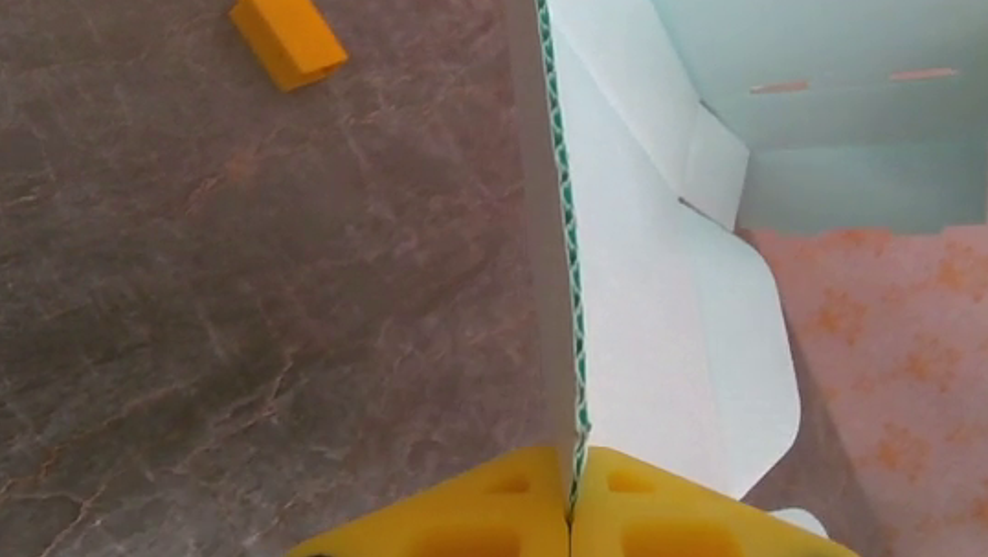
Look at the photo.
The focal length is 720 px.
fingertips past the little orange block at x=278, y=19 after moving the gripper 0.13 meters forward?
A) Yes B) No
B
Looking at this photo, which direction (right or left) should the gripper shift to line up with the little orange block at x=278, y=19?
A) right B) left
B
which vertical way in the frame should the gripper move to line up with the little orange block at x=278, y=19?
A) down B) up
B
